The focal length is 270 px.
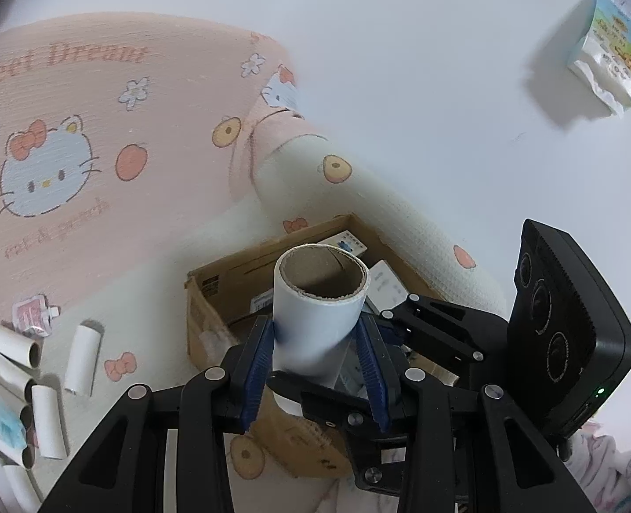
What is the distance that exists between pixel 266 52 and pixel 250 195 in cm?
32.7

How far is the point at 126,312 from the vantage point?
0.346 m

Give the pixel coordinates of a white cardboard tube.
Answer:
(320, 318)

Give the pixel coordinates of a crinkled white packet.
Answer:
(606, 56)

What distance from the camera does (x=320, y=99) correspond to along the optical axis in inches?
20.53

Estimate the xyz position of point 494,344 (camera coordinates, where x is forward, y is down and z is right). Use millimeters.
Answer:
(126, 52, 104)

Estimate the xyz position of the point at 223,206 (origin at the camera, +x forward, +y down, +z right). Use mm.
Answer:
(561, -108, -201)

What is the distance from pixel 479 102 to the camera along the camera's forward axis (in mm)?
369

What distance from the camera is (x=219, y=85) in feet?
1.395

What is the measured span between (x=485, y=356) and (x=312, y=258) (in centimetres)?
11.2

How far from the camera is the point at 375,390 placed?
8.0cm

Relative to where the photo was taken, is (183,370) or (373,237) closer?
(183,370)

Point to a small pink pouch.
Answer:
(32, 315)

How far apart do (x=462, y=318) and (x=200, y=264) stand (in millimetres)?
438

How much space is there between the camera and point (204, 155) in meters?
0.486

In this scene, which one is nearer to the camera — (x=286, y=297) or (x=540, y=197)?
(x=286, y=297)

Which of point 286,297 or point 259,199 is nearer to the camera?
point 286,297

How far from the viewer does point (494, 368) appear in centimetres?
11.1

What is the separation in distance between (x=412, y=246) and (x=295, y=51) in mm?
508

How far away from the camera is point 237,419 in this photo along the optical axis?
0.220 ft
